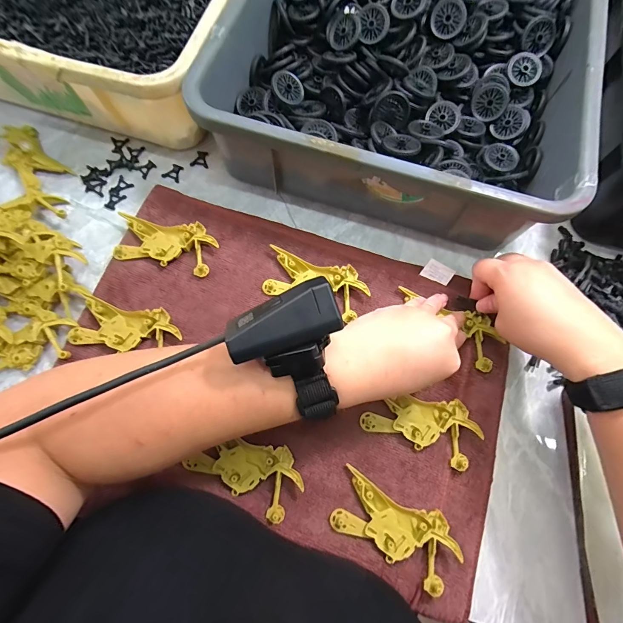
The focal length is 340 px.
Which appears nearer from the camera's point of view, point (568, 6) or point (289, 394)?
point (289, 394)

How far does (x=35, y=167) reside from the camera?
37.5 cm

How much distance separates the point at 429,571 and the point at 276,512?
13.0cm

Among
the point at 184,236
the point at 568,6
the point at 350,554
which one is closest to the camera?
the point at 350,554

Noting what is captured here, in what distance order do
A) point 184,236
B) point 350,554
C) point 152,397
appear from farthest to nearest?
point 184,236 > point 350,554 > point 152,397

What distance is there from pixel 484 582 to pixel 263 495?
0.641 ft

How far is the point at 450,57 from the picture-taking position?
15.19 inches

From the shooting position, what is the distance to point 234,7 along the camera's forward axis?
33.2 centimetres

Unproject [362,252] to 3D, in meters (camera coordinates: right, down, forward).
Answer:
(0.055, -0.063, 0.364)

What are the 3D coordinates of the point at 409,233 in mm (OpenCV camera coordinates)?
(107, -86, 374)

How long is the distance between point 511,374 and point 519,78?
32.9cm

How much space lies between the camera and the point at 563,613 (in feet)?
0.91

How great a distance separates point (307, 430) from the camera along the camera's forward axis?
0.30 meters

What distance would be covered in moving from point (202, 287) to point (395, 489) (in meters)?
0.26

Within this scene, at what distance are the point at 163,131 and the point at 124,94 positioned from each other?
0.168ft

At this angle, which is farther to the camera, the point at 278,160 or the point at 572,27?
the point at 572,27

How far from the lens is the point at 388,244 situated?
369mm

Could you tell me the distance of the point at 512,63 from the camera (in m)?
0.38

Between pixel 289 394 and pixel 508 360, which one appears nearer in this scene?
pixel 289 394

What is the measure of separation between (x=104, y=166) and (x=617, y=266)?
0.56 metres

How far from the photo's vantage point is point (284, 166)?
1.111ft

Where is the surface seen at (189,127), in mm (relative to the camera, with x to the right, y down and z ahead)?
(-133, -200, 370)

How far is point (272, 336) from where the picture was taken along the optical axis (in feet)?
0.65
